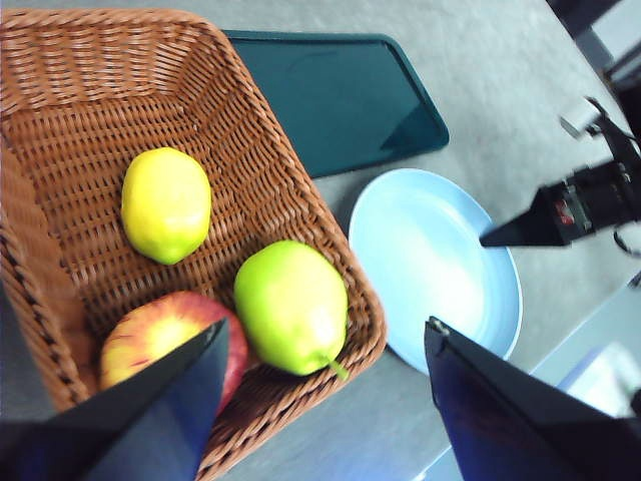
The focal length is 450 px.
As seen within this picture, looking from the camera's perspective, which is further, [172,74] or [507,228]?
[507,228]

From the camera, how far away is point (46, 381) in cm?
20.9

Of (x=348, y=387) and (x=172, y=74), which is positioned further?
(x=172, y=74)

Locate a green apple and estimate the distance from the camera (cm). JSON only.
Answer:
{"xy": [291, 306], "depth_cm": 26.6}

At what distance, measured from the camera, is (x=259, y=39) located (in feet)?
1.49

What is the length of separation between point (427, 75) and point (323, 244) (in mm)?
360

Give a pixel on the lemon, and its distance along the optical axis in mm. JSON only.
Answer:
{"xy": [167, 205], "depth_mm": 276}

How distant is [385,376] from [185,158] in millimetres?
228

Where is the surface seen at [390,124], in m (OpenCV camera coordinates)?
(0.069, -0.129, 0.506)

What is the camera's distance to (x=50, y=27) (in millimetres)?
289

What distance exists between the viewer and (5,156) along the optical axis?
0.916 feet

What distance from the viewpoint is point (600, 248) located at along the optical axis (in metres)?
0.63

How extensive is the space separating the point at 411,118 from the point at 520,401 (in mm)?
491

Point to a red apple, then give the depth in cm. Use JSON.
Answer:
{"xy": [165, 336], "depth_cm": 22.7}

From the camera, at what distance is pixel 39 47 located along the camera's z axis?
293mm

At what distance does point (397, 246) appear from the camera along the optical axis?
44.0 cm

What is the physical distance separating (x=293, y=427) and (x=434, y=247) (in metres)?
0.40

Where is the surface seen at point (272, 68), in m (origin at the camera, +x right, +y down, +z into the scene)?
(-0.055, -0.170, 0.450)

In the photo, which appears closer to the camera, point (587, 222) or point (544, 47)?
point (587, 222)

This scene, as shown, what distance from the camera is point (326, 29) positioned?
0.52 metres
